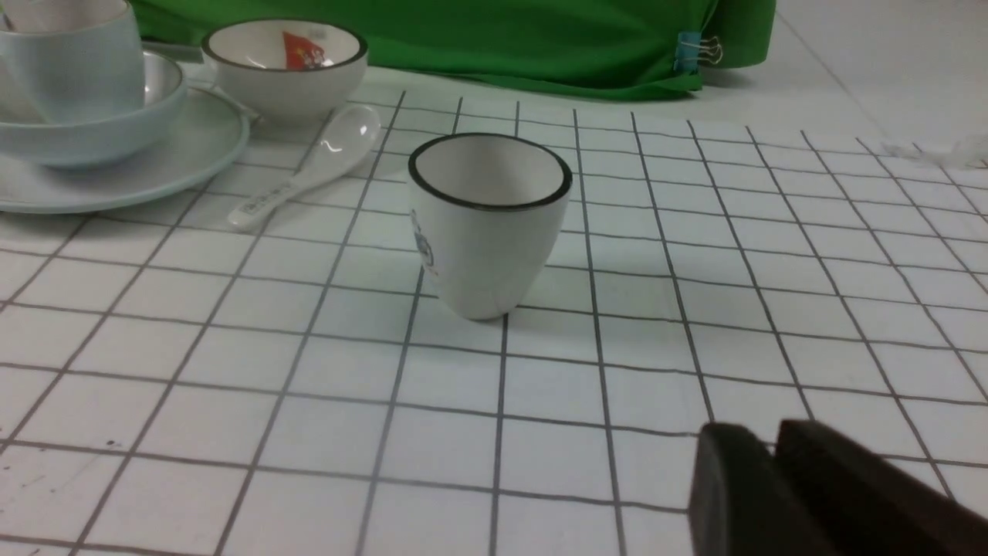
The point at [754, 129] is 0.0 cm above the table.
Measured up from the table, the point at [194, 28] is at 1.7 cm.
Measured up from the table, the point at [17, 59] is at 7.5 cm.
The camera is 22.9 cm above the table.
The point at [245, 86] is 3.7 cm above the table.
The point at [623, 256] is 0.0 cm above the table.
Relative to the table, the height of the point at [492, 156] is 6.8 cm.
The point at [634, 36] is 4.5 cm above the table.
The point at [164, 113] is 4.5 cm above the table.
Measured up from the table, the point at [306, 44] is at 3.6 cm.
